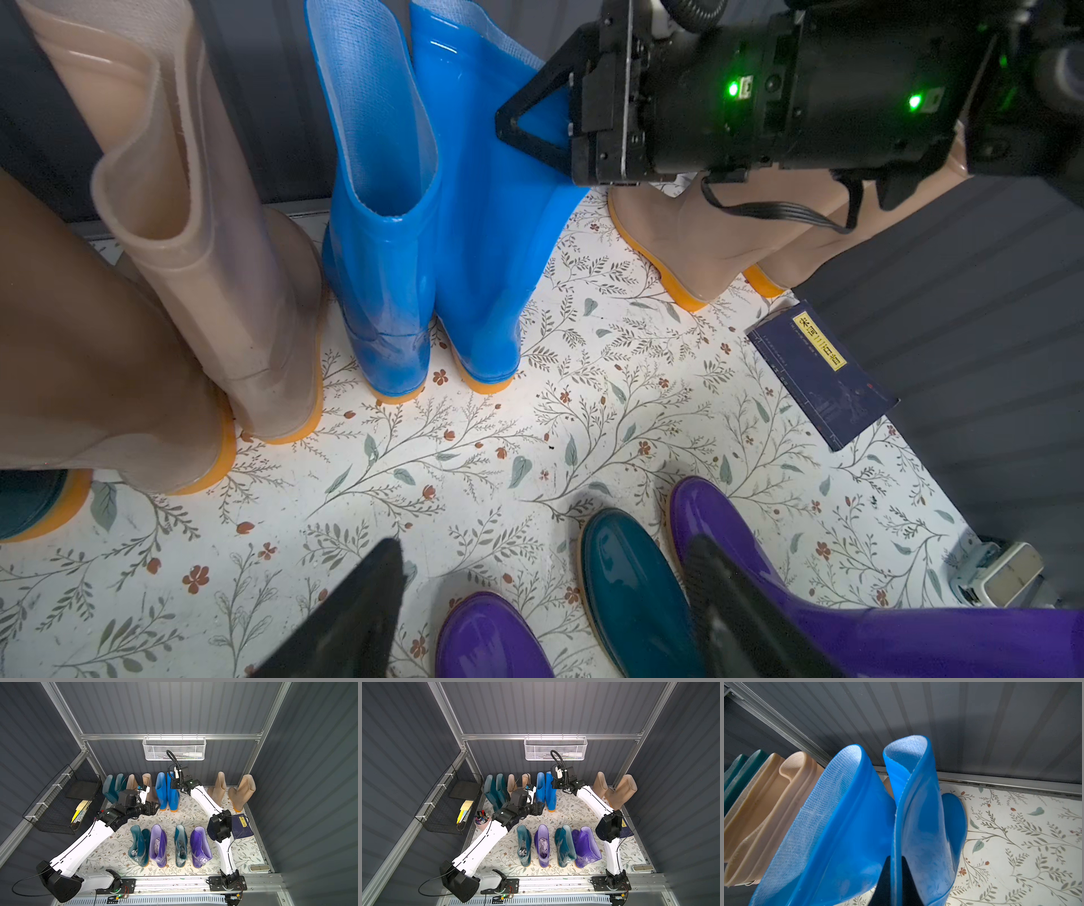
(1) The purple boots near x=493, y=640 is how far from the camera (meters)?
Solution: 0.286
(2) The spot at pixel x=710, y=369 is how far from the camera (meters)?
Solution: 0.522
(3) The spot at pixel x=505, y=387 is how far from the camera (meters)?
Solution: 0.417
(4) The spot at pixel x=530, y=518 is how far from the camera (meters)?
Solution: 0.369
(5) The spot at pixel x=496, y=472 is how far from the camera (meters)?
Solution: 0.381
(6) The spot at pixel x=251, y=450 is how far from the camera (meters)?
Solution: 0.332
(7) As seen in the photo, which lies farther from the camera: the spot at pixel x=653, y=586 or the spot at pixel x=587, y=107?
Solution: spot at pixel x=653, y=586
(8) How far is it from the purple boots near x=493, y=640 over to the spot at pixel x=530, y=518 (meters)?
Solution: 0.100
